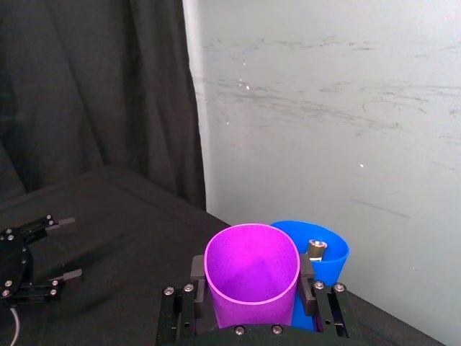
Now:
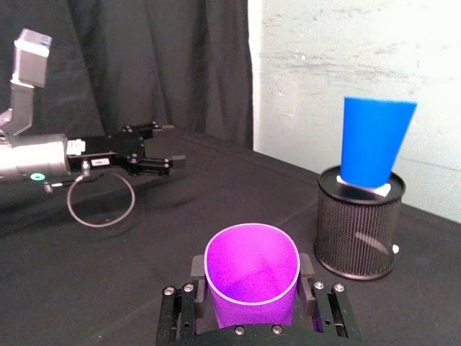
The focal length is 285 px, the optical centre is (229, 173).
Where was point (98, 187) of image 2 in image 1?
out of view
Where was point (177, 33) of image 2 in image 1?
[103, 64]
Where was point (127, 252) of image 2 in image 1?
out of view
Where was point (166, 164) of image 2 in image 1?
[53, 290]
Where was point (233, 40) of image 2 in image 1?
[171, 67]
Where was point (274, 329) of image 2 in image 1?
on the gripper
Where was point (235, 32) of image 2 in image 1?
[173, 57]
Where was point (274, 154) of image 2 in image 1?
[227, 183]
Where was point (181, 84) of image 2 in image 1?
[115, 119]
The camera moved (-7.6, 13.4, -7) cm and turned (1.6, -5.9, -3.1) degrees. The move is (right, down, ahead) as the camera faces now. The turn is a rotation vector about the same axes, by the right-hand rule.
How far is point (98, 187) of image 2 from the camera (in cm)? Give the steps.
Same point in image 1: out of view, so can't triangulate
Depth ≈ 53.7 cm
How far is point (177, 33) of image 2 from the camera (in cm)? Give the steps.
Same point in image 1: (103, 64)
Lens distortion: small
With the camera's turn undone = (103, 64) rotated by (-1.6, 5.9, 3.1) degrees = (143, 71)
Parallax in y = 71 - 33 = 38 px
Pixels from centre = 71 - 173 = -102 px
Depth = (focal length * move down - pixels from centre * move ahead) / parallax = (285 * 13.4 - (-102) * (-7)) / 38 = (3819 - 714) / 38 = 3105 / 38 = 81.7 cm
